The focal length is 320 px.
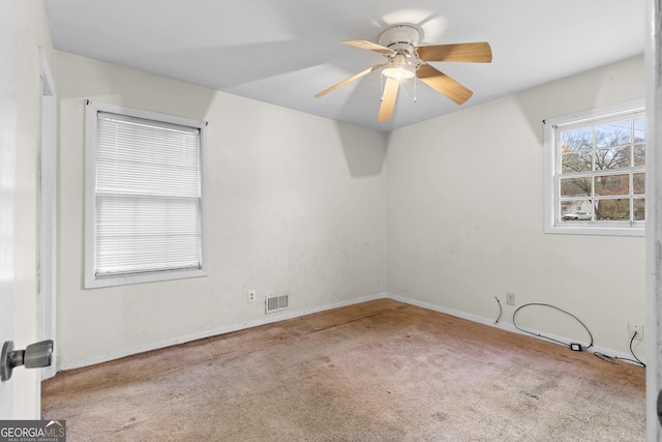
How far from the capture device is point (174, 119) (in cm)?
309

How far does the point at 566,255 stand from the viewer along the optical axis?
3.06 meters

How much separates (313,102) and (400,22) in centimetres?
163

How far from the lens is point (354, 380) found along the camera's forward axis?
2406mm

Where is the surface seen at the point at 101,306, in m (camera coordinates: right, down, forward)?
(-1.96, 0.74, 2.70)

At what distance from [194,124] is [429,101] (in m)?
2.58

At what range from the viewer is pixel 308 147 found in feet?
13.4

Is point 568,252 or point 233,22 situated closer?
point 233,22

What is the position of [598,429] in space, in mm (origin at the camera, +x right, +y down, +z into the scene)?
(1567, 1218, 1849)

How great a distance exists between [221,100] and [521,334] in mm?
4017

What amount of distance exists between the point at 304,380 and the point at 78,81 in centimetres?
304

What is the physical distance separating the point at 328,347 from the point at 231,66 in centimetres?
273

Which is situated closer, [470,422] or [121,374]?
[470,422]

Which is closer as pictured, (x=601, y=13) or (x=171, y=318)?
(x=601, y=13)

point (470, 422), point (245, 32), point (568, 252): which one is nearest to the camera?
point (470, 422)

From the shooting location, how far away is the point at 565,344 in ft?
9.98

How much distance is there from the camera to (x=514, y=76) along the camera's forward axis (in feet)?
9.78

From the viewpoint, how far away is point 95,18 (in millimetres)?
2154

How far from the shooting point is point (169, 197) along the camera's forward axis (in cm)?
311

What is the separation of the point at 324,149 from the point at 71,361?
3360mm

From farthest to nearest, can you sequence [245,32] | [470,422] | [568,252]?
[568,252] → [245,32] → [470,422]

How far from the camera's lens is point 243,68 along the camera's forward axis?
2.87 metres

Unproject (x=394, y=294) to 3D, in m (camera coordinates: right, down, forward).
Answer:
(0.95, 1.10, 4.73)
